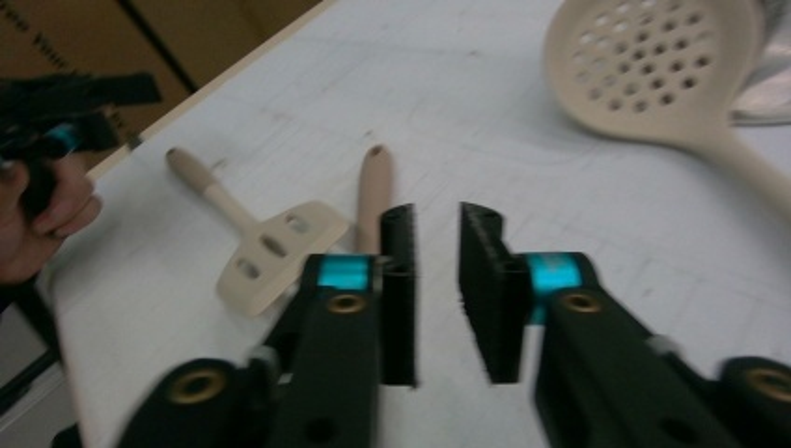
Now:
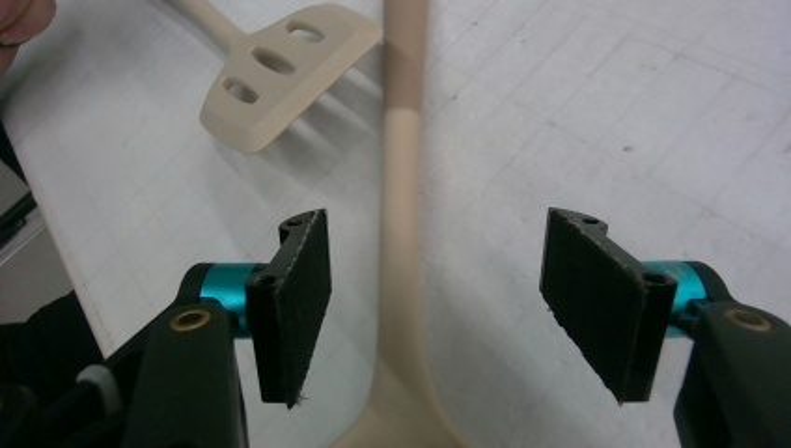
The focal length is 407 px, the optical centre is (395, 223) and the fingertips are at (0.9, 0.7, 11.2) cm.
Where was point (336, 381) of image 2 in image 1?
out of view
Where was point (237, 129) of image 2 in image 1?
[243, 298]
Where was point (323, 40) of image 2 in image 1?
[308, 231]
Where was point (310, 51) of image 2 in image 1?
[299, 239]
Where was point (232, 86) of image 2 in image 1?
[241, 264]
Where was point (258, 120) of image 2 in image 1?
[259, 291]
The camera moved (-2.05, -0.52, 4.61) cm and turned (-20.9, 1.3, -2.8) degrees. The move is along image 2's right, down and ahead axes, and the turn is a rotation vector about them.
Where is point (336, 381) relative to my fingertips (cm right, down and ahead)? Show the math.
Same point in image 1: out of view, so can't triangulate
Depth ≈ 14.0 cm
Right of the camera = (x - centre x) × depth / focal length = (336 - 395) × 14.0 / 407 = -2.0 cm
Down from the camera = (y - centre y) × depth / focal length = (381 - 223) × 14.0 / 407 = 5.4 cm
From the fingertips = (right, down, depth) - fingertips = (-2.0, 5.4, 14.0) - (0.9, 0.7, 11.2) = (-2.9, 4.7, 2.8) cm
Would closing now pinch that exact spot? no
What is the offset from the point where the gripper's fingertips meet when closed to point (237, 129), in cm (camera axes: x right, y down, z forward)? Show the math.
Same point in image 1: (243, 298)
Lens distortion: small, but the parallax is too slight for a reliable depth
Depth ≈ 13.9 cm
Right of the camera = (x - centre x) × depth / focal length = (237 - 395) × 13.9 / 407 = -5.4 cm
Down from the camera = (y - centre y) × depth / focal length = (129 - 223) × 13.9 / 407 = -3.2 cm
From the fingertips = (right, down, depth) - fingertips = (-5.4, -3.2, 13.9) - (0.9, 0.7, 11.2) = (-6.3, -3.9, 2.7) cm
Would closing now pinch that exact spot? no
